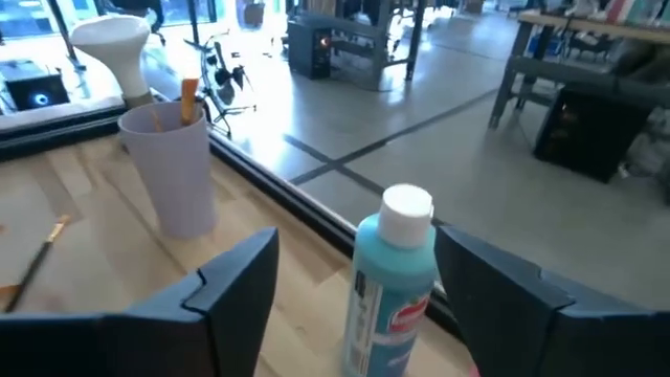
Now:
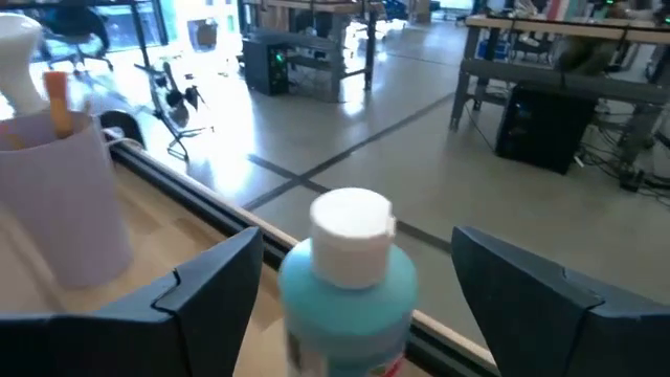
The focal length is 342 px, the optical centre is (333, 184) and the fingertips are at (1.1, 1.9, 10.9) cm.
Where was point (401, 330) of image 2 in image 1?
[430, 278]
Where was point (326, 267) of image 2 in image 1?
[388, 231]
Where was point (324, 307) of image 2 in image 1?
[384, 255]
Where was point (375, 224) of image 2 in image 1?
[421, 209]
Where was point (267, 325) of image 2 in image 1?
[321, 280]
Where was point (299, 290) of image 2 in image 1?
[370, 243]
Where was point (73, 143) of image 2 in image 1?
[192, 130]
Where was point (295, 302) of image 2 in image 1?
[366, 249]
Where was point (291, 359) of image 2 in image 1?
[357, 289]
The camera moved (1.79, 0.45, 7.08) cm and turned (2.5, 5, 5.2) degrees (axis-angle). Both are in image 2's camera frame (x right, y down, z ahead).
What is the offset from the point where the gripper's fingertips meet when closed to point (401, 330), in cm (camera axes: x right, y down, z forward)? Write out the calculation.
In image 1: (430, 278)
Lens distortion: small
Without the rotation = (430, 278) rotated by (-2.5, -5, -5.2) degrees = (408, 284)
Shift in y = 284 - 330 = -46 px
Pixels from centre = 284 - 184 = 100 px
Depth = (focal length * move down - pixels from centre * move ahead) / shift = (342 * 0.45 - 100 * 7.08) / (-46) = (153.9 - 708) / (-46) = -554.1 / (-46) = 12.0 cm
Right of the camera = (x - centre x) * depth / focal length = (401 - 333) * 12.0 / 342 = 2.4 cm
Down from the camera = (y - centre y) * depth / focal length = (330 - 184) * 12.0 / 342 = 5.1 cm
From the fingertips = (right, down, depth) - fingertips = (2.4, 5.1, 12.0) - (1.1, 1.9, 10.9) = (1.3, 3.2, 1.1) cm
If I closed now, would that point be between the fingertips? no
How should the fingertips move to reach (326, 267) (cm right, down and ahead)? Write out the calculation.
In image 1: (388, 231)
Lens distortion: small
Without the rotation = (388, 231) rotated by (-2.5, -5, -5.2) degrees = (363, 242)
Shift in x = 363 - 326 = 37 px
Pixels from centre = 363 - 333 = 30 px
Depth = (focal length * move right - pixels from centre * move ahead) / shift = (342 * 1.79 - 30 * 7.08) / 37 = (612.18 - 212.4) / 37 = 399.78 / 37 = 10.8 cm
Right of the camera = (x - centre x) * depth / focal length = (326 - 333) * 10.8 / 342 = -0.2 cm
Down from the camera = (y - centre y) * depth / focal length = (267 - 184) * 10.8 / 342 = 2.6 cm
From the fingertips = (right, down, depth) - fingertips = (-0.2, 2.6, 10.8) - (1.1, 1.9, 10.9) = (-1.3, 0.7, -0.1) cm
If I closed now, would that point be between the fingertips? yes
